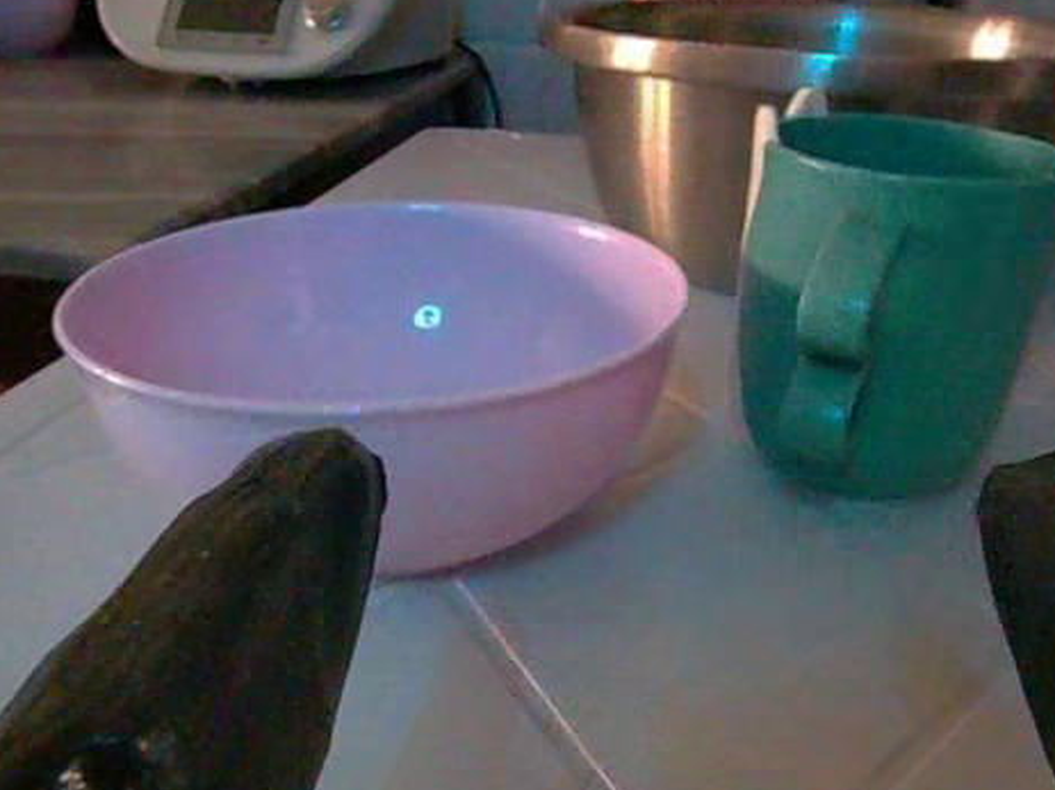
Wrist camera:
<question>How far is the bowl at pixel column 484, row 340 from me, looking through this camera?
A. 0.057 m B. 0.578 m C. 0.268 m D. 0.124 m</question>
<answer>C.</answer>
<question>Confirm or deny: the teal cup is wider than 0.03 m.
A. No B. Yes</question>
<answer>B.</answer>
<question>How long is the teal cup in actual size?
A. 0.109 m B. 0.166 m</question>
<answer>A.</answer>
<question>Guess how far the teal cup is from the lens.
A. 0.201 m B. 0.342 m</question>
<answer>A.</answer>
<question>Roughly how far is the bowl at pixel column 484, row 340 from the teal cup at pixel column 901, row 231 in the actual scene?
A. 0.171 m B. 0.060 m C. 0.085 m D. 0.120 m</question>
<answer>D.</answer>
